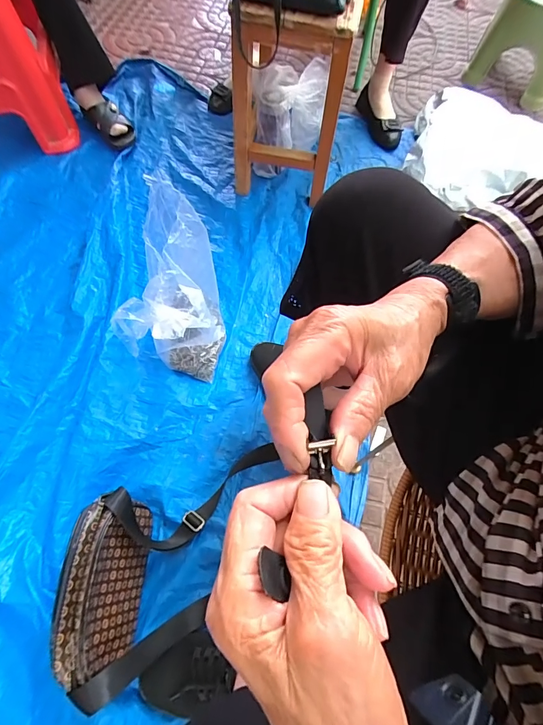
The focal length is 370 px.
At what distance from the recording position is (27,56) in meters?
0.793

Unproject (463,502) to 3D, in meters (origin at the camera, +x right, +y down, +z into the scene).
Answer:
(0.156, 0.114, 0.308)

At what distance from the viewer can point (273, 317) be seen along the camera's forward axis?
818 millimetres

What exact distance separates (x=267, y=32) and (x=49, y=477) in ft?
2.787

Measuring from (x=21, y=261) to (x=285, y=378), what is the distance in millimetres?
873

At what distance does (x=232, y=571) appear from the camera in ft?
0.494

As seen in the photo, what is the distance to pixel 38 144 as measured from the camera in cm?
93.0

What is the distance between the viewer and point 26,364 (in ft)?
2.364

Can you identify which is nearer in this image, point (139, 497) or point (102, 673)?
point (102, 673)

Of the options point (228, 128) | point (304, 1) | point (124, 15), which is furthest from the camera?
point (124, 15)

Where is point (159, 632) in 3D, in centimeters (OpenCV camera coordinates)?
(-15.8, 37.9, 52.7)

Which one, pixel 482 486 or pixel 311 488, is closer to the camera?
pixel 311 488

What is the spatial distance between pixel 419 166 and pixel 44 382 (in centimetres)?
95.9

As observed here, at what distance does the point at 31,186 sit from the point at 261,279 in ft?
1.980

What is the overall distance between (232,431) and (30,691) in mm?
460

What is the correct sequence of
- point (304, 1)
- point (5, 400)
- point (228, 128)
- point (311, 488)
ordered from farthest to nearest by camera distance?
point (228, 128)
point (5, 400)
point (304, 1)
point (311, 488)

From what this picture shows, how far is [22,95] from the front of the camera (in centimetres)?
82.4

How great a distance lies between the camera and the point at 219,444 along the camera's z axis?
0.681 meters

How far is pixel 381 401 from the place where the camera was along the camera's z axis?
7.31 inches

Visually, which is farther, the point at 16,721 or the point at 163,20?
the point at 163,20

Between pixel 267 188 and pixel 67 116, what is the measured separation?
1.766 feet

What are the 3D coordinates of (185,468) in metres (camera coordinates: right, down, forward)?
(-0.153, 0.188, 0.662)

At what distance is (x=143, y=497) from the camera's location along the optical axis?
0.628 metres
